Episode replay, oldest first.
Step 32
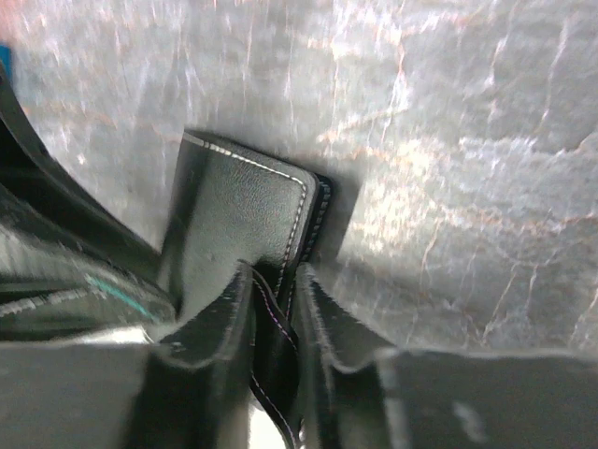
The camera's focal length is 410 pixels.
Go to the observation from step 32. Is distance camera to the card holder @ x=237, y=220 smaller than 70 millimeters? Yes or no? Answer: No
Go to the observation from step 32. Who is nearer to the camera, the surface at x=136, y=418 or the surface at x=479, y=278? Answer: The surface at x=136, y=418
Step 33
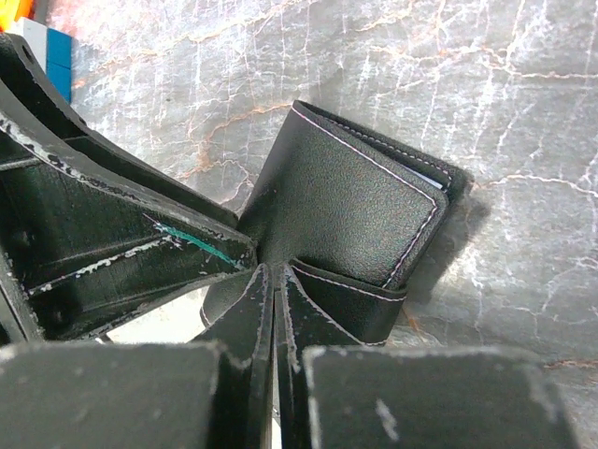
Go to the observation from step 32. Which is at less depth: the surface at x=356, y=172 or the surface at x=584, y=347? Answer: The surface at x=584, y=347
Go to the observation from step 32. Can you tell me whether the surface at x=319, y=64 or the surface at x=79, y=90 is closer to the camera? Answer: The surface at x=319, y=64
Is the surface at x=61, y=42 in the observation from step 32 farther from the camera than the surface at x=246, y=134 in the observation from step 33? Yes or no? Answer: Yes
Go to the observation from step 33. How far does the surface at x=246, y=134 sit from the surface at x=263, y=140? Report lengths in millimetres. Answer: 13 millimeters
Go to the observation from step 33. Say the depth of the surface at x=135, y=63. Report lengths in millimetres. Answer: 272 millimeters
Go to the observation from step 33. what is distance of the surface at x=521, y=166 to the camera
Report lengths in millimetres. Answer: 122 millimeters
